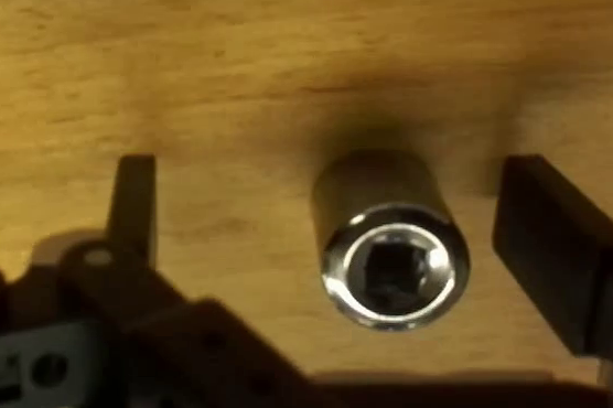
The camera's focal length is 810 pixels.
What's the minimum gripper opening that fits around the shiny cylindrical socket?
1: 25 millimeters
2: 45 millimeters
3: 139 millimeters
4: 79 millimeters
Answer: 1
